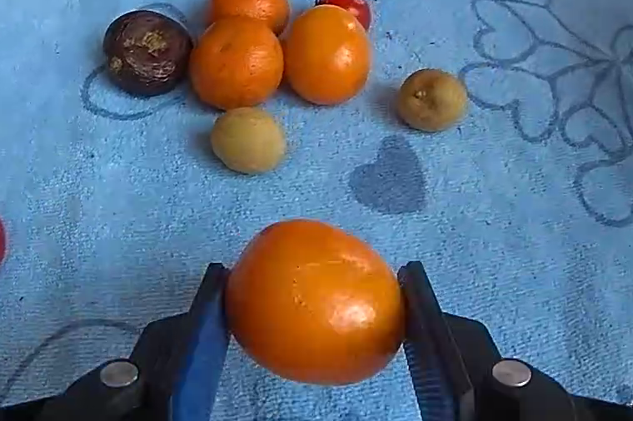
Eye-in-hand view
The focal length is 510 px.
<question>Grasp planning: width of the small round orange fruit located at (x=312, y=300)?</question>
<answer>In reality, the small round orange fruit located at (x=312, y=300) is 3.8 cm wide.</answer>
